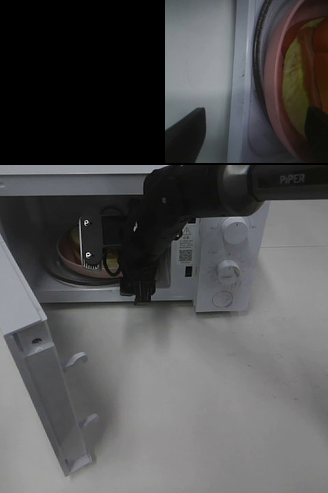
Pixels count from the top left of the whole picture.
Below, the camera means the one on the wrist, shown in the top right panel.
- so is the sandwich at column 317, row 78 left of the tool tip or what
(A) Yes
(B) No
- (B) No
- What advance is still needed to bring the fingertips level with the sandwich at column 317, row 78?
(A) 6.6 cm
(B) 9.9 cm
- (A) 6.6 cm
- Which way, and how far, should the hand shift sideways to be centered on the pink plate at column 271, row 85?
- Right: 1.4 cm
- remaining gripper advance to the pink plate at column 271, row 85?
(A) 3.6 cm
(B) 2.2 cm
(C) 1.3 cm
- (A) 3.6 cm
